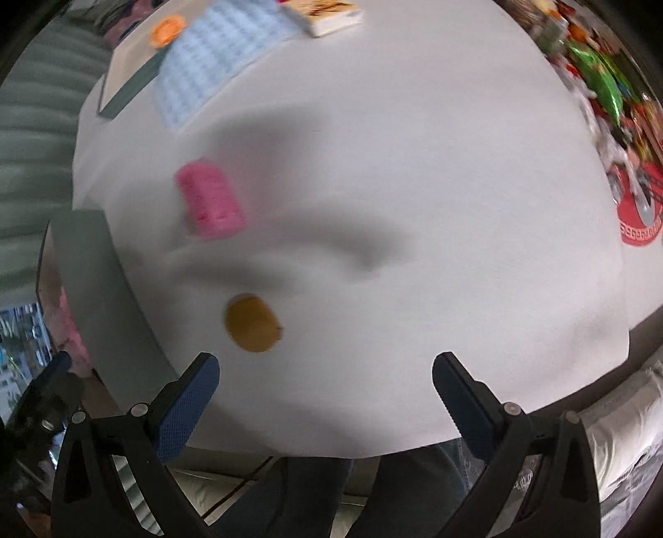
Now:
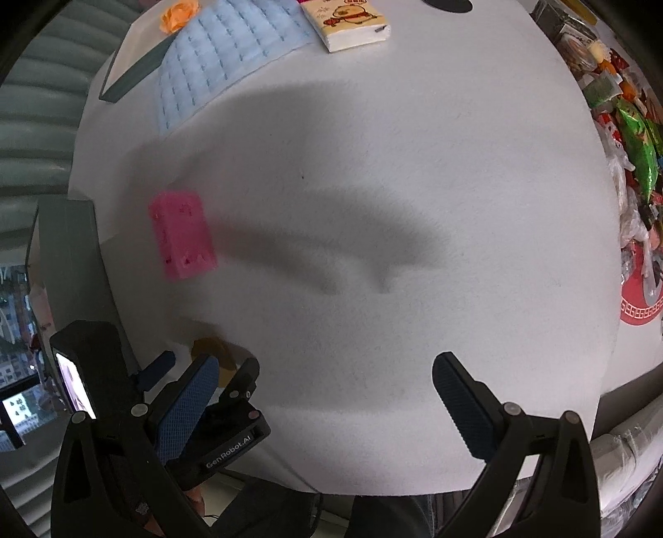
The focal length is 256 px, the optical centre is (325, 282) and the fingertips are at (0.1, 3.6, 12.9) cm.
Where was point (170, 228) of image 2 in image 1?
[202, 189]
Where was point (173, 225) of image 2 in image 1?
[204, 187]
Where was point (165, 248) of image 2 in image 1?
[198, 208]
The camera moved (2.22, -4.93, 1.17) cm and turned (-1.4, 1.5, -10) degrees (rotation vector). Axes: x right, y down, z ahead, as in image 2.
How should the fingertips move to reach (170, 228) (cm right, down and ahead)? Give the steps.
Same point in image 1: (202, 189)
Lens distortion: too large to triangulate
Depth ≈ 14.2 cm
Right of the camera ≈ -10.1 cm
Down from the camera ≈ -3.5 cm
From the fingertips = (right, down, depth) - fingertips = (-10.1, -3.5, 14.2) - (0.1, 3.6, 12.9) = (-10.2, -7.1, 1.3) cm
Would the fingertips close on that exact spot? no
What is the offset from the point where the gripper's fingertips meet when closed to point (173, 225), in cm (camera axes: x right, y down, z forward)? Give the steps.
Same point in image 1: (204, 187)
Lens distortion: too large to triangulate
Depth ≈ 14.4 cm
Right of the camera ≈ -10.1 cm
Down from the camera ≈ -3.8 cm
From the fingertips = (right, down, depth) - fingertips = (-10.1, -3.8, 14.4) - (0.1, 3.6, 12.9) = (-10.2, -7.4, 1.5) cm
Would the fingertips close on that exact spot? no
